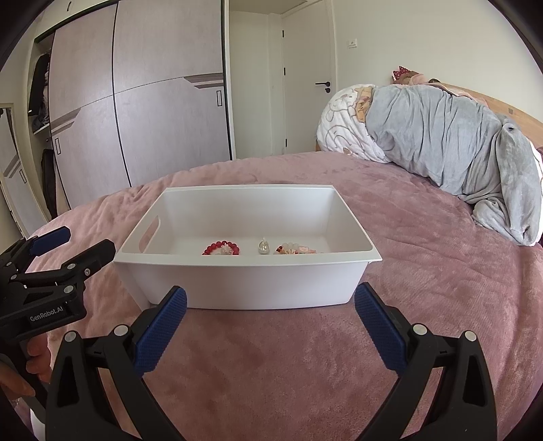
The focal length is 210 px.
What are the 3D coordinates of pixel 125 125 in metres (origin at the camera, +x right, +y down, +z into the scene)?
(-1.121, -0.767, 1.175)

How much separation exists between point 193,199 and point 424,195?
26.66 inches

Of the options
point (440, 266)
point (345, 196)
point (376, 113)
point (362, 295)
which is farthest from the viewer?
point (376, 113)

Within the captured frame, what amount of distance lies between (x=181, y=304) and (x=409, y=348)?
0.364ft

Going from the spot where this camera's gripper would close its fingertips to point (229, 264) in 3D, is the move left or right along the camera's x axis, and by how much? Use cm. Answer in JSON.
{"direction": "left", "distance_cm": 4.0}

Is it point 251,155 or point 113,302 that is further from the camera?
point 251,155

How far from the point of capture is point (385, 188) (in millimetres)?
573

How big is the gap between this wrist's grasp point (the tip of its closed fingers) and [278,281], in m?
0.085

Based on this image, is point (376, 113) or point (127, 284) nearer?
point (127, 284)

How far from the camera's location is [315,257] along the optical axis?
19.5 cm

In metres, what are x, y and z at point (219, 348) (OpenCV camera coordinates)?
(-0.056, 0.134, 0.195)

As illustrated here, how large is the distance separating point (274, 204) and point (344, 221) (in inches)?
4.61

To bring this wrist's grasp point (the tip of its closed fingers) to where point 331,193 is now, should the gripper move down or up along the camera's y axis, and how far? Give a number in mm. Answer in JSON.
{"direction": "up", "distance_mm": 89}

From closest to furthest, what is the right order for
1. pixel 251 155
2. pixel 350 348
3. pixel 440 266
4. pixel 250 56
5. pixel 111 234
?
pixel 350 348, pixel 440 266, pixel 111 234, pixel 250 56, pixel 251 155

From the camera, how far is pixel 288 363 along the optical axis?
0.595 feet

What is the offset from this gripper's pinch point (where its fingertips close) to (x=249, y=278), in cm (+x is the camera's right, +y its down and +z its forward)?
(-2.3, 1.7, 7.6)

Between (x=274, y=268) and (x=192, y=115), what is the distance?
5.451 feet

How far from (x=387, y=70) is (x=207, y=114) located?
1468 mm

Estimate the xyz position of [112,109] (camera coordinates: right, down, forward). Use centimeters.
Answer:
(-120.7, -88.5, 104.9)

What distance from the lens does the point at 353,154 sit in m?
0.840

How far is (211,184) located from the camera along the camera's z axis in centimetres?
52.6

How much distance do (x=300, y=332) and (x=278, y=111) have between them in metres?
2.617

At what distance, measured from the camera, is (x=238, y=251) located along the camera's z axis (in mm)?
344

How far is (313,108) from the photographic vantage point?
1.908 metres

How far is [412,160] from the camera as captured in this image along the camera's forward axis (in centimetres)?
65.4

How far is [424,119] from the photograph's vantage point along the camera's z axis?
0.556m
